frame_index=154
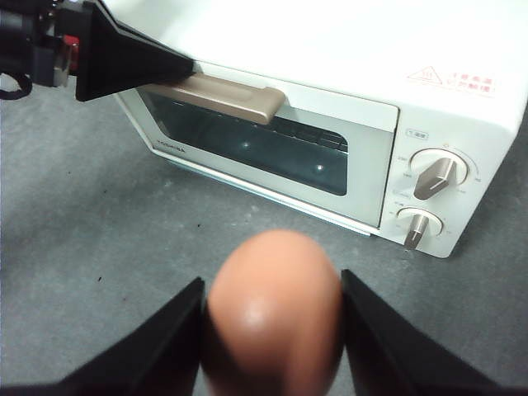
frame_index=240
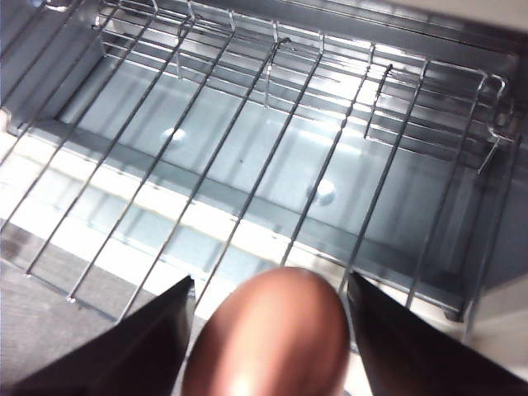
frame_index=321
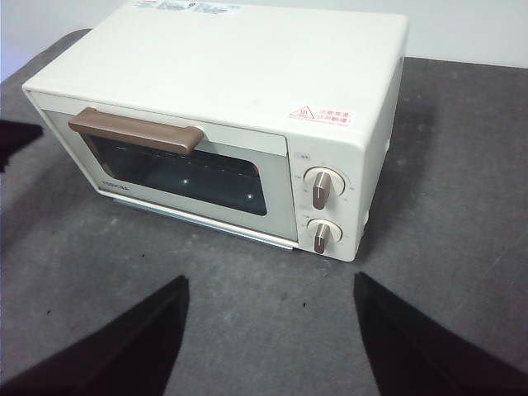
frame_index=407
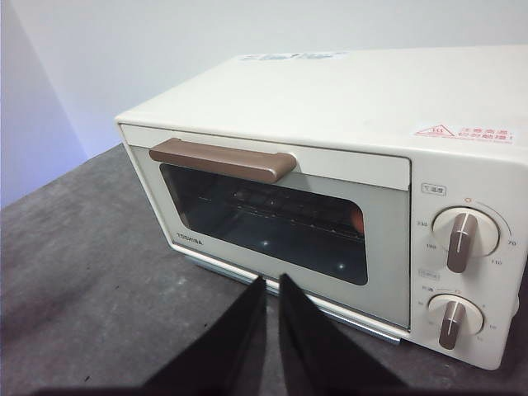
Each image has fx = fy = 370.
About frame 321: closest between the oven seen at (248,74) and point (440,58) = oven seen at (248,74)
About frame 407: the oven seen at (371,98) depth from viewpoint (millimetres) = 284
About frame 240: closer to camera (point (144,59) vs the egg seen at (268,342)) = egg seen at (268,342)
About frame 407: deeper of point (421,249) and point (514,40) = point (514,40)
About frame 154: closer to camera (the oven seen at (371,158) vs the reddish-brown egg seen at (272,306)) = reddish-brown egg
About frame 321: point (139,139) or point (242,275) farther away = point (242,275)
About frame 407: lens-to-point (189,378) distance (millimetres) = 68
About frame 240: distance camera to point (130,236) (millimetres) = 226
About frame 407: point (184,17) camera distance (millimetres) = 723
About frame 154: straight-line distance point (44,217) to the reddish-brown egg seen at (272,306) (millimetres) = 484
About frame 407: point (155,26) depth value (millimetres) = 763
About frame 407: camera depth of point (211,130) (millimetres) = 301
